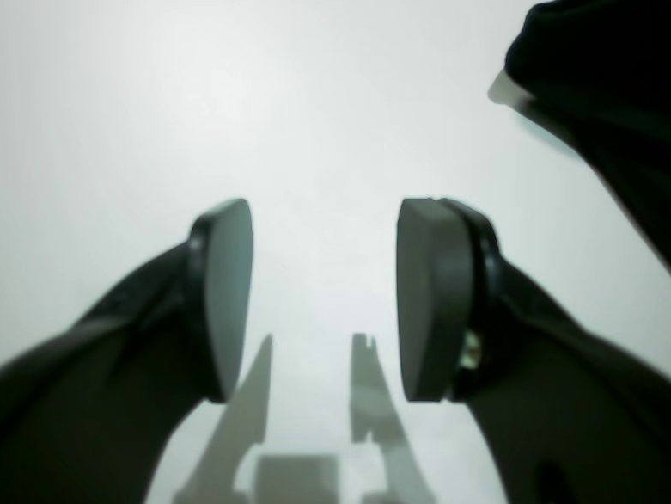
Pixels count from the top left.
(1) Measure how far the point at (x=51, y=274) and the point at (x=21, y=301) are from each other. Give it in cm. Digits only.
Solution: 1.9
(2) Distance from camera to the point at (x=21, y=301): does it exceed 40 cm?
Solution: no
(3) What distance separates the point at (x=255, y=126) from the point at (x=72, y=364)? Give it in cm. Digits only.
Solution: 19.8
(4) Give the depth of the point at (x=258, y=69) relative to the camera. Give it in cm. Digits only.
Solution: 25.2
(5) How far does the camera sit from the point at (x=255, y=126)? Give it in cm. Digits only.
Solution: 24.3
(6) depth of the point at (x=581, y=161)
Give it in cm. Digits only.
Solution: 22.7
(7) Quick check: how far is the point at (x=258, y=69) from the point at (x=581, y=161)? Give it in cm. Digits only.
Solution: 17.0
